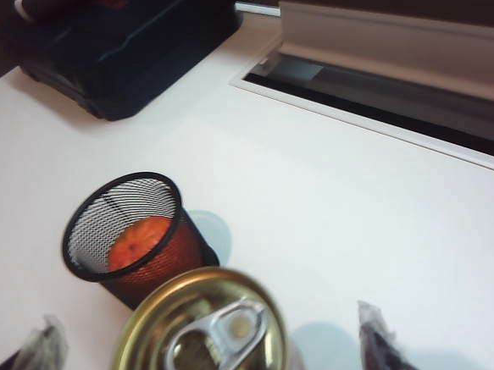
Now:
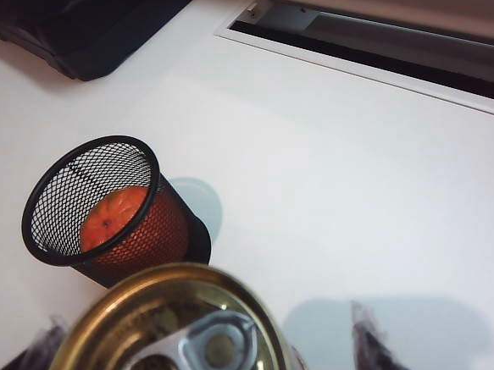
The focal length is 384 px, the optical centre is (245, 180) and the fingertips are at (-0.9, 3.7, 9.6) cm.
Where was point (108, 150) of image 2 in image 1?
[137, 184]
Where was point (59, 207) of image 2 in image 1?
[92, 232]
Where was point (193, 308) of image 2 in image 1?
[222, 299]
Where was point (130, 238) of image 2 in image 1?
[153, 260]
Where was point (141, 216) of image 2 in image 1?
[166, 241]
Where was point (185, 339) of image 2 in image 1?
[216, 319]
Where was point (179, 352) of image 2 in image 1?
[212, 327]
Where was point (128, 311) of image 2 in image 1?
[176, 297]
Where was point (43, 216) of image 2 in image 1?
[79, 239]
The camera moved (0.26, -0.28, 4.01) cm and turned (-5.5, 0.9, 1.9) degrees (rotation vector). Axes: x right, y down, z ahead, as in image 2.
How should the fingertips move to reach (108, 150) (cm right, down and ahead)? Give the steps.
Match in image 1: (137, 184)
Lens distortion: small
Corrected for the turn = (137, 184) rotated by (5.5, -0.9, -1.9) degrees = (130, 151)
Parallax in x = 130 − 108 = 22 px
Pixels from centre = 130 − 245 = -115 px
Depth = (focal length × move right − pixels from centre × move ahead) / parallax = (384 × 0.26 − (-115) × 4.01) / 22 = (99.84 − (-461.15)) / 22 = 560.99 / 22 = 25.5 cm
Right of the camera = (x − centre x) × depth / focal length = (108 − 245) × 25.5 / 384 = -9.1 cm
Down from the camera = (y − centre y) × depth / focal length = (150 − 180) × 25.5 / 384 = -2.0 cm
From the fingertips = (right, down, depth) − fingertips = (-9.1, -2.0, 25.5) − (-0.9, 3.7, 9.6) = (-8.2, -5.7, 15.9) cm
If I closed now, would that point be between the fingertips? no
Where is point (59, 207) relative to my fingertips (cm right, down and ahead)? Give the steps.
Match in image 1: (92, 232)
Lens distortion: small
Corrected for the turn = (92, 232) rotated by (5.5, -0.9, -1.9) degrees = (88, 200)
Parallax in x = 88 − 59 = 29 px
Pixels from centre = 88 − 245 = -157 px
Depth = (focal length × move right − pixels from centre × move ahead) / parallax = (384 × 0.26 − (-157) × 4.01) / 29 = (99.84 − (-629.57)) / 29 = 729.41 / 29 = 25.2 cm
Right of the camera = (x − centre x) × depth / focal length = (59 − 245) × 25.2 / 384 = -12.2 cm
Down from the camera = (y − centre y) × depth / focal length = (207 − 180) × 25.2 / 384 = 1.8 cm
From the fingertips = (right, down, depth) − fingertips = (-12.2, 1.8, 25.2) − (-0.9, 3.7, 9.6) = (-11.3, -1.9, 15.6) cm
If I closed now, would that point be between the fingertips? no
